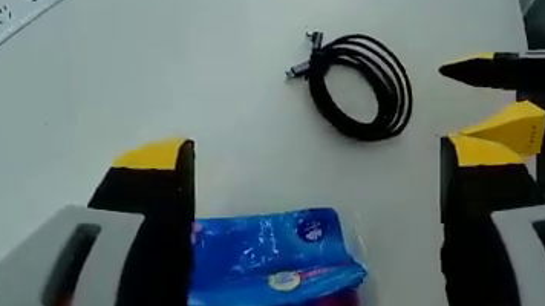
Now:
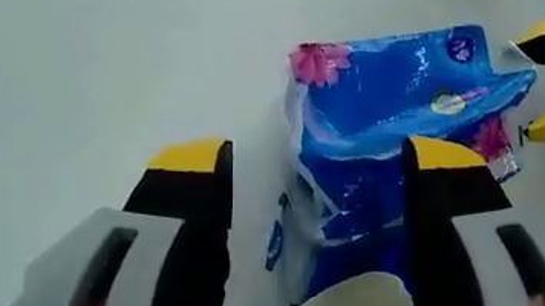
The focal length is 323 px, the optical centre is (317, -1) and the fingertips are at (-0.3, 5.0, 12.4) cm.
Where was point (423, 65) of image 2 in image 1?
[266, 244]
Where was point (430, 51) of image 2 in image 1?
[280, 231]
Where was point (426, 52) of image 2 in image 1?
[270, 234]
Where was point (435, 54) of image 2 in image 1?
[284, 234]
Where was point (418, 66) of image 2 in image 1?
[262, 245]
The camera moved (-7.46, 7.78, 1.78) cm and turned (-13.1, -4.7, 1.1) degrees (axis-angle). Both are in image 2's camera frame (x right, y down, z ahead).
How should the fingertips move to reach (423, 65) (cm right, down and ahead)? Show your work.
Same point in image 1: (266, 244)
Lens distortion: too large to triangulate
Estimated depth ≈ 17.5 cm
Right of the camera ≈ 6.0 cm
Down from the camera ≈ 3.8 cm
From the fingertips = (right, down, depth) − fingertips = (6.0, 3.8, 17.5) − (-0.3, 5.0, 12.4) = (6.3, -1.2, 5.1) cm
Between the fingers? no
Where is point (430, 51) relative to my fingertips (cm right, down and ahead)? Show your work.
Same point in image 1: (280, 231)
Lens distortion: too large to triangulate
Estimated depth ≈ 18.2 cm
Right of the camera ≈ 6.7 cm
Down from the camera ≈ 3.1 cm
From the fingertips = (right, down, depth) − fingertips = (6.7, 3.1, 18.2) − (-0.3, 5.0, 12.4) = (7.0, -1.9, 5.8) cm
Between the fingers? no
